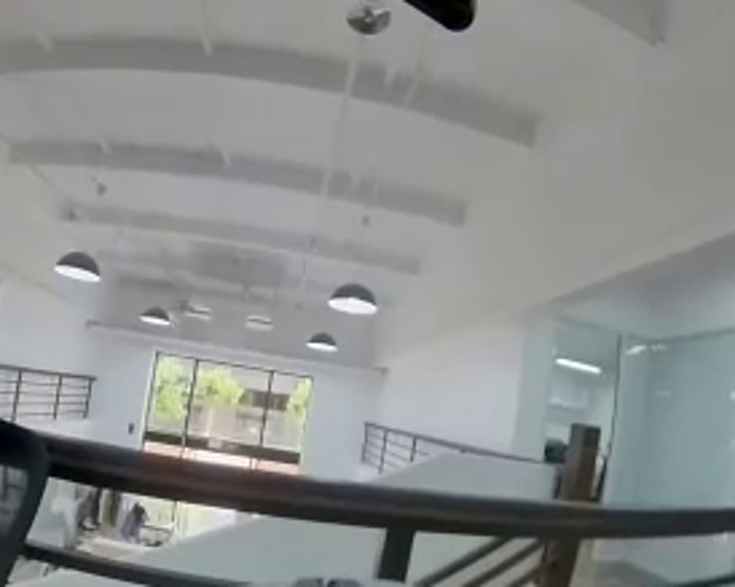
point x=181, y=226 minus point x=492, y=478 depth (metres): 3.0
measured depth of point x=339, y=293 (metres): 4.1
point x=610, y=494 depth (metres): 3.5
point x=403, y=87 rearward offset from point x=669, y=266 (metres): 1.1
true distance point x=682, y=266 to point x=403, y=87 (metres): 2.4
